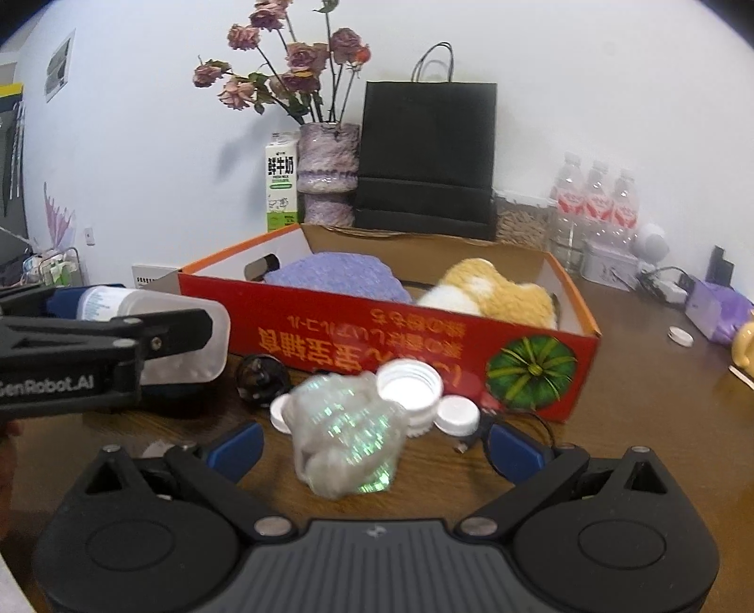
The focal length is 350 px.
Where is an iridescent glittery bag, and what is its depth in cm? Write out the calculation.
Location: (349, 435)
Endpoints: (293, 443), (407, 423)
Size in pixels = sqrt((407 - 293)**2 + (443 - 423)**2) = 116 px
True size ~ 5.7 cm
Distance = focal length * true size / size in pixels = 350 * 5.7 / 116 = 17.2 cm
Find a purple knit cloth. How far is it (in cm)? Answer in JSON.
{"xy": [359, 275], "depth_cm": 39.2}
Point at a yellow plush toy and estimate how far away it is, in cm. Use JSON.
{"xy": [472, 288], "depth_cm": 26.4}
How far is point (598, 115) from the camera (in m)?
0.500
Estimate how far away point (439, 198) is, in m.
0.599
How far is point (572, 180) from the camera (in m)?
0.563
